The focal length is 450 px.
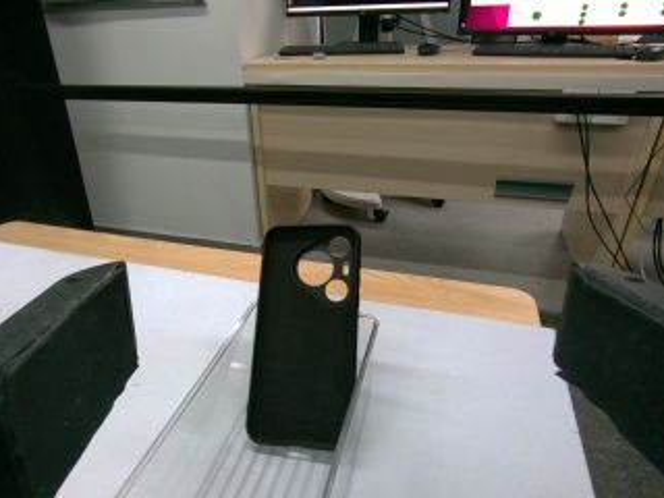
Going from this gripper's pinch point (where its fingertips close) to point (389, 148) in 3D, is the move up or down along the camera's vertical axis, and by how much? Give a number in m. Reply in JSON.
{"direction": "up", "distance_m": 0.330}

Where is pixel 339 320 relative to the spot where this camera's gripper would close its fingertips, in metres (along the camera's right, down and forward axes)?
(0.003, 0.046, 0.223)

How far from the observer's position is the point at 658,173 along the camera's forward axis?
1297 mm

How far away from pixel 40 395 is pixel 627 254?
1.662m

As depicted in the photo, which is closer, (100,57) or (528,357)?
(528,357)

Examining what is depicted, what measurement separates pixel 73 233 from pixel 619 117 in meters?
1.341

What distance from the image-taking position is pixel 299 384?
0.325 metres

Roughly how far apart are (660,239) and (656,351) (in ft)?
5.652

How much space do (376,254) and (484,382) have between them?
1471 mm

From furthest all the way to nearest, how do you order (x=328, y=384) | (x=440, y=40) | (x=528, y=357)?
(x=440, y=40), (x=528, y=357), (x=328, y=384)

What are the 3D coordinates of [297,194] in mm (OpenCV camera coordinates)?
(-158, -248, 2027)

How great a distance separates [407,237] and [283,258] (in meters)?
1.645

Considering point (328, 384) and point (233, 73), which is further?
point (233, 73)

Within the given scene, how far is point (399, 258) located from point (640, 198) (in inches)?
31.29

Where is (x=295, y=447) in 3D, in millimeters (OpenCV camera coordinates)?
(-26, 140, 316)

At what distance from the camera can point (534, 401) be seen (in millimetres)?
358

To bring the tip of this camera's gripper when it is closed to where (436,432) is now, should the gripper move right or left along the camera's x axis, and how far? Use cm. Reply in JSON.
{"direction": "right", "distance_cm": 7.3}

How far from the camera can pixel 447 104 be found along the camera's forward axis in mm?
1040

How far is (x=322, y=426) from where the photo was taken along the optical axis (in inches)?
12.35

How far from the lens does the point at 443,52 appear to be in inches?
58.98

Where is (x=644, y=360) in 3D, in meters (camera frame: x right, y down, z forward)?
(0.050, 0.018, 0.075)

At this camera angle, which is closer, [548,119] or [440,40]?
[548,119]

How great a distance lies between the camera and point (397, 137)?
1435 mm

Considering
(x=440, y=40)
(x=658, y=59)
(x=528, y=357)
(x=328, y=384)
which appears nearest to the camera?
(x=328, y=384)

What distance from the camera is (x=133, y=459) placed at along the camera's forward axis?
30.6 cm

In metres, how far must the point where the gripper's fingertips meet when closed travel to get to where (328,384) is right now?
0.229

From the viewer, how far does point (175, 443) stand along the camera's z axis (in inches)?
9.93
